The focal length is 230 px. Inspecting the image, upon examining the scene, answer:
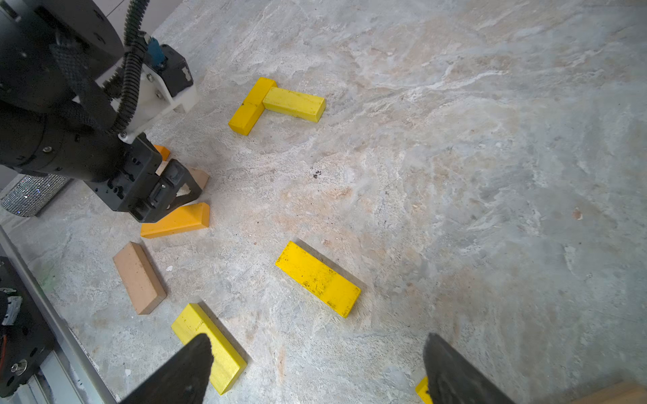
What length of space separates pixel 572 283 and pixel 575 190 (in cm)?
8.8

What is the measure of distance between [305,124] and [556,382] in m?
0.35

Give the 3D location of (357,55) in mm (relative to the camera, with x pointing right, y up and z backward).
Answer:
(68, 228, -350)

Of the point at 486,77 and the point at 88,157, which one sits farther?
the point at 486,77

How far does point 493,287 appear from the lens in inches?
8.31

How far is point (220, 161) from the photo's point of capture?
337 mm

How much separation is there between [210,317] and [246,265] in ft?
0.22

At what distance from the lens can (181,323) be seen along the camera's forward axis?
0.824ft

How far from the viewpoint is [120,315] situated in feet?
0.94

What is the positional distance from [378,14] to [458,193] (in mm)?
314

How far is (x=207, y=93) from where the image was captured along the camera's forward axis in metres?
0.40

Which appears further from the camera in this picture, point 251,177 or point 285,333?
point 251,177

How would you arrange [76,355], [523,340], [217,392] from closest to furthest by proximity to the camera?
[523,340]
[217,392]
[76,355]

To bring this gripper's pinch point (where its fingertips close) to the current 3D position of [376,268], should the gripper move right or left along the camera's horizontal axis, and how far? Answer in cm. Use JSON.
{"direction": "right", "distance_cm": 6.6}

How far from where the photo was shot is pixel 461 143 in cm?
26.5

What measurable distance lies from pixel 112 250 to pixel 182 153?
0.16m

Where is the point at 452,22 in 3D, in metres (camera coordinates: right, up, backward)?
(0.203, 0.262, -0.332)

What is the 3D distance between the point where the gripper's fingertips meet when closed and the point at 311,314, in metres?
0.15

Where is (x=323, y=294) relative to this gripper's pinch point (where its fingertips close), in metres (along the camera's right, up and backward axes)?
(0.010, -0.025, -0.134)

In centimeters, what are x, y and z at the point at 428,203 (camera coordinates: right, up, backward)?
(12.7, 1.0, -25.0)

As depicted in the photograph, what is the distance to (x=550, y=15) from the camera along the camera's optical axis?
298 mm

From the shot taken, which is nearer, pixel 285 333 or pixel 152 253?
pixel 285 333

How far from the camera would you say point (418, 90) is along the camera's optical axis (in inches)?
11.97

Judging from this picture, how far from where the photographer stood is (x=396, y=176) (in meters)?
0.27

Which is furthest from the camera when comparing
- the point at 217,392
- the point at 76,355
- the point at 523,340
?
the point at 76,355

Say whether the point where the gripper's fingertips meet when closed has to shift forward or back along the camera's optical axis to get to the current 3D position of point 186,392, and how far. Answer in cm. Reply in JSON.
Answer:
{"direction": "back", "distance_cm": 1.8}

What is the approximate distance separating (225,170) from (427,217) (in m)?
0.27
